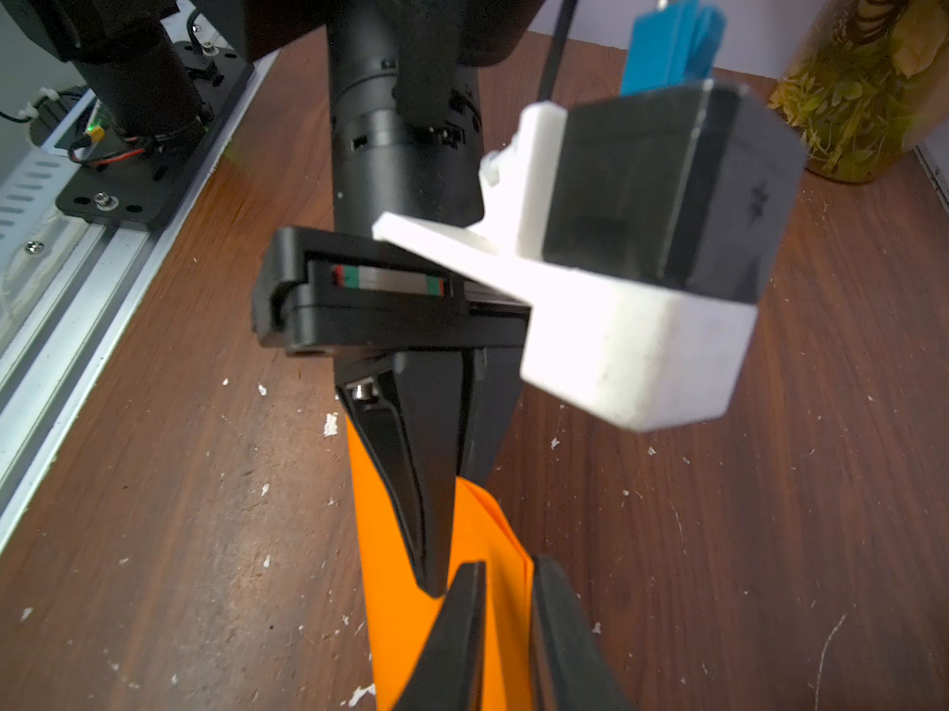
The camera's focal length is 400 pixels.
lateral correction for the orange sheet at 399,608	Left by 3.8 cm.
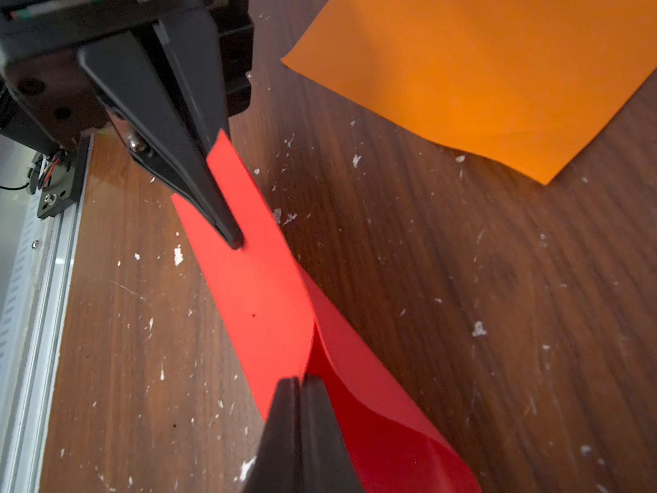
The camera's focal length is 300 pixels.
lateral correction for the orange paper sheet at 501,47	Right by 10.8 cm.
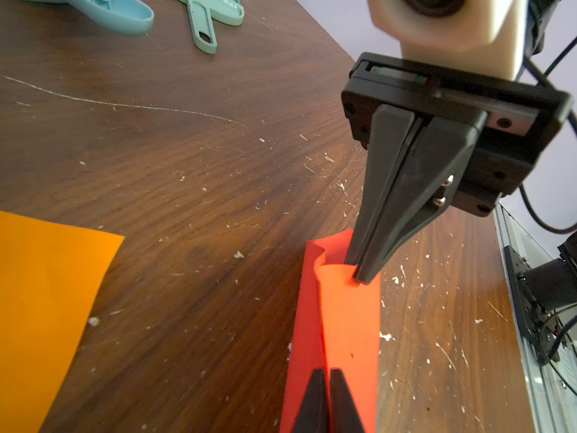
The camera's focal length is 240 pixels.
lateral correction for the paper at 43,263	Left by 12.2 cm.
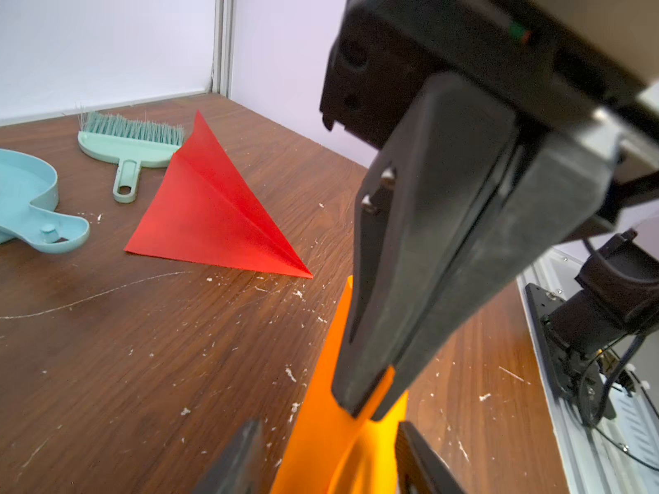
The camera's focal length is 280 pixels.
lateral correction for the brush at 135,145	Left by 25.1 cm.
